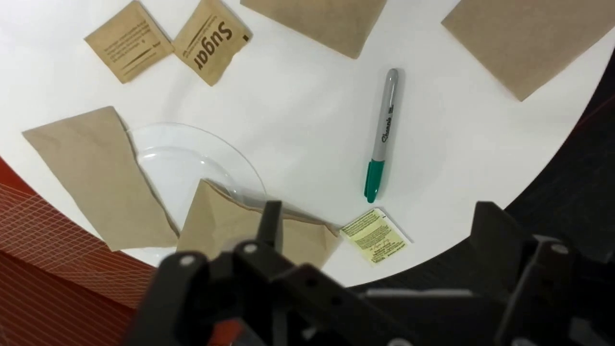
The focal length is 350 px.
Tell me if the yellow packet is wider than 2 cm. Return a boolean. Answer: True
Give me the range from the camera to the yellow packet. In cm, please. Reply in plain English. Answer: The camera is separated from the yellow packet by 39.4 cm.
